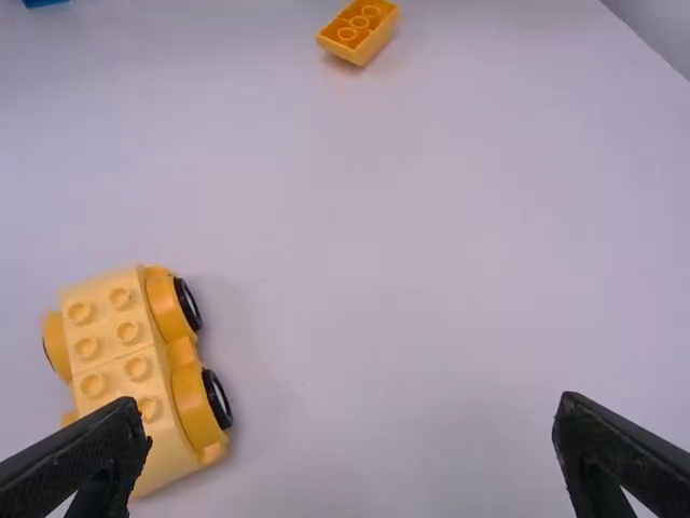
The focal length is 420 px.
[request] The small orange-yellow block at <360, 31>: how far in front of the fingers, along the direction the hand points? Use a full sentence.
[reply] Along the tool axis, the small orange-yellow block at <360, 31> sits beyond the tool tip by 0.270 meters.
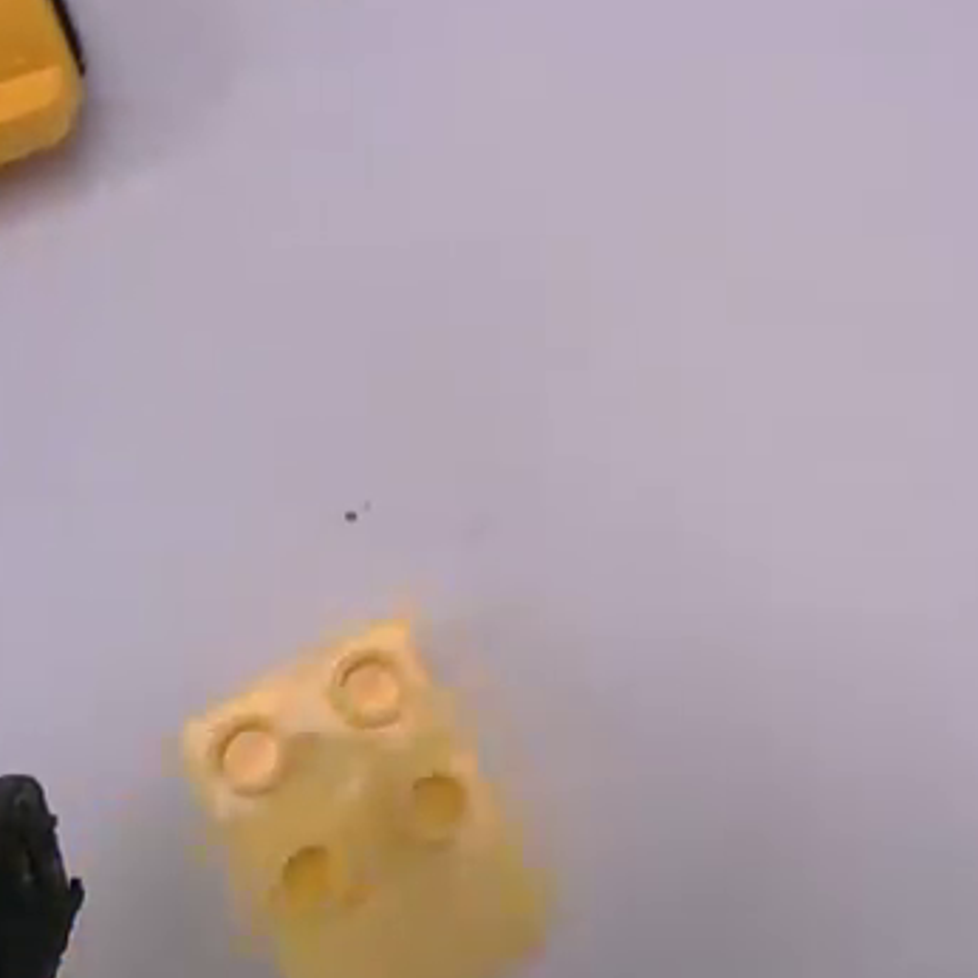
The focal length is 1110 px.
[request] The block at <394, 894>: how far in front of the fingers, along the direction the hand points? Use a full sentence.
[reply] Along the tool axis, the block at <394, 894> sits beyond the tool tip by 0.023 meters.
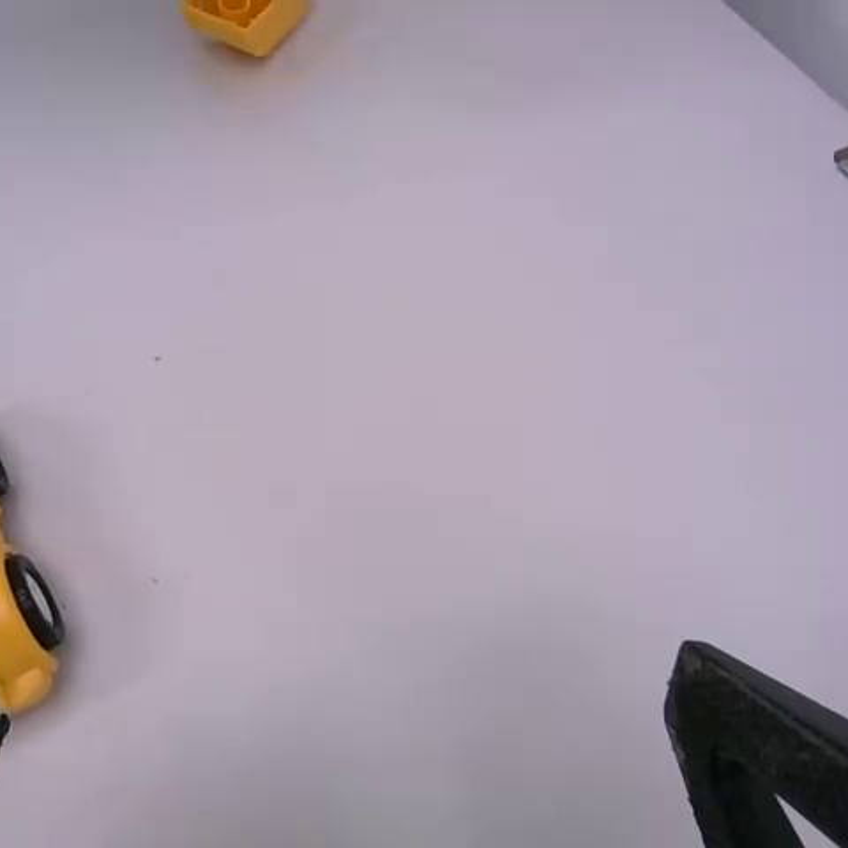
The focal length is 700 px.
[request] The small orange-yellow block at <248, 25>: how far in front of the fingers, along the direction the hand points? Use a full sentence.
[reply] Along the tool axis, the small orange-yellow block at <248, 25> sits beyond the tool tip by 0.259 meters.
